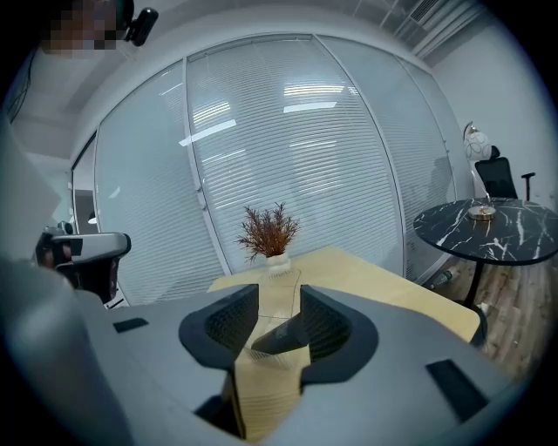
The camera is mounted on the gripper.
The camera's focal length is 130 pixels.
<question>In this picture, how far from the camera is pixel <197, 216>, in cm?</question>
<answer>60.7 centimetres</answer>
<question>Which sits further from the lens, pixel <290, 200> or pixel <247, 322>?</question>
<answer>pixel <290, 200></answer>
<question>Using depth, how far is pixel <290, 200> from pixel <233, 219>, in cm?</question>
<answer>29.7 centimetres</answer>
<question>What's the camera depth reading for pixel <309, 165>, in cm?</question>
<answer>61.7 centimetres</answer>
